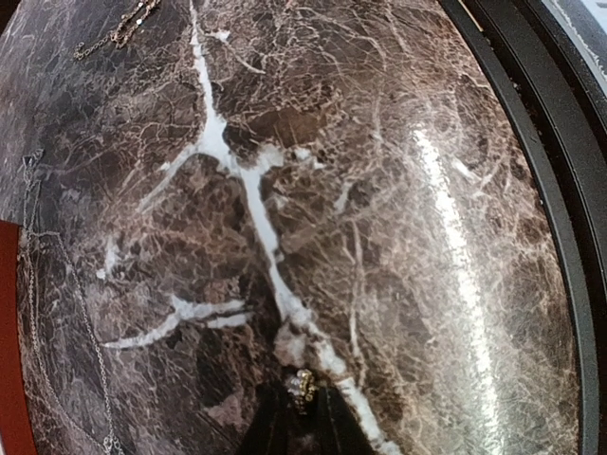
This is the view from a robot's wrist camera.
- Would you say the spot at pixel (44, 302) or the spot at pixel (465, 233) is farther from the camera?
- Of the spot at pixel (44, 302) and the spot at pixel (465, 233), the more distant from the viewpoint is the spot at pixel (44, 302).
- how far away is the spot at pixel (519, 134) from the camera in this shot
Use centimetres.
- Along the camera's viewing axis, the spot at pixel (519, 134) is 9.6 centimeters out.
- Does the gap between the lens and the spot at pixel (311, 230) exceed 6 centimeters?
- yes
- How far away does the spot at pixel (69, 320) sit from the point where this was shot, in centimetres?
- The distance between the lens and the spot at pixel (69, 320) is 12.4 centimeters.
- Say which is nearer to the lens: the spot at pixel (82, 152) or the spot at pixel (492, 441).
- Of the spot at pixel (82, 152) and the spot at pixel (492, 441), the one in front from the camera's view is the spot at pixel (492, 441).
